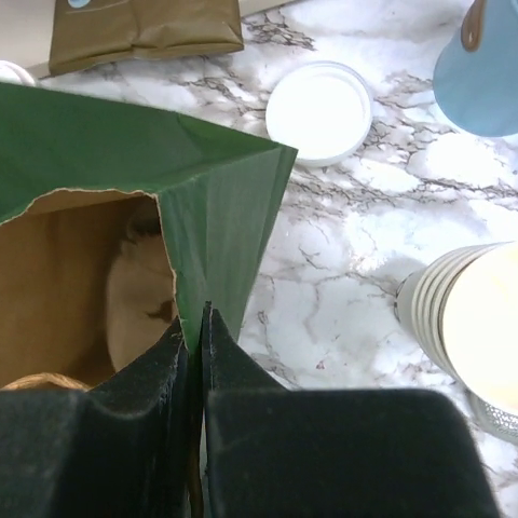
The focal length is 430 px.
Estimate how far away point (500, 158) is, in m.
0.374
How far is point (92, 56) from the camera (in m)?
0.399
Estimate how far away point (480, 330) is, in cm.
21.5
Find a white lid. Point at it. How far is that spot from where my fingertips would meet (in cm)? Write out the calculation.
Where the fingertips would meet: at (200, 317), depth ≈ 14.9 cm
White lid: at (318, 116), depth ≈ 38.2 cm
Forward = object depth − fingertip depth = 38.2 − 14.9 = 23.3 cm
Right of the fingertips ≈ 9.8 cm
Down from the fingertips ≈ -15.1 cm
Distance = √(forward² + right² + down²) = √(23.3² + 9.8² + (-15.1)²) = 29.4 cm
